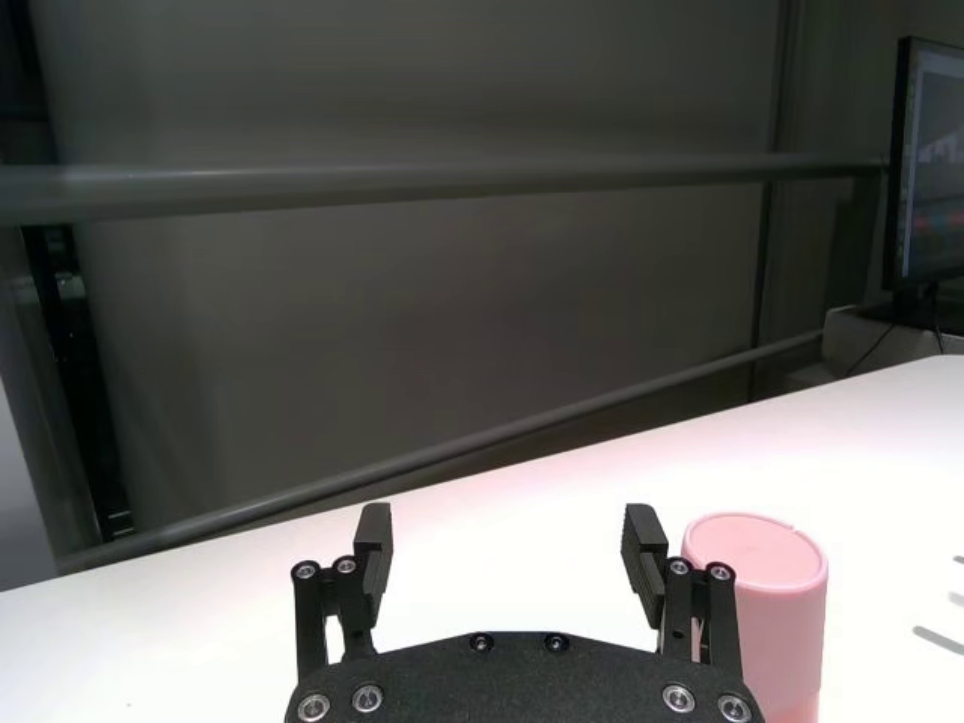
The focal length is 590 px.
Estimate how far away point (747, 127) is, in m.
1.232
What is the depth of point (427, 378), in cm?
95.5
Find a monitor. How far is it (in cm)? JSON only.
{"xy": [925, 199], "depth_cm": 90.0}
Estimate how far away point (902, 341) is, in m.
1.034
